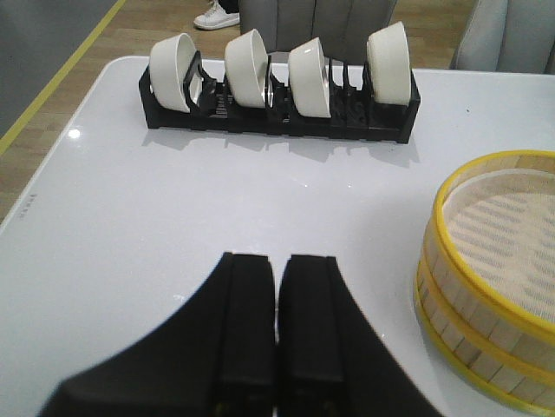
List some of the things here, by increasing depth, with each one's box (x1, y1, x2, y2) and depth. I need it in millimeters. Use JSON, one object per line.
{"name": "round yellow-rimmed basket", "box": [415, 150, 555, 416], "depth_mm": 373}
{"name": "white cup", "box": [367, 22, 411, 105], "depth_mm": 584}
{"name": "white cup", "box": [288, 37, 330, 118], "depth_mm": 592}
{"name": "white cup", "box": [149, 33, 202, 113], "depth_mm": 601}
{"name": "white cup", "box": [225, 29, 268, 108], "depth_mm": 604}
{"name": "black rack", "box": [139, 51, 421, 143], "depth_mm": 668}
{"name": "gray chair", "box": [451, 0, 555, 74], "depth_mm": 897}
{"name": "gray chair", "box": [239, 0, 396, 64], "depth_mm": 1352}

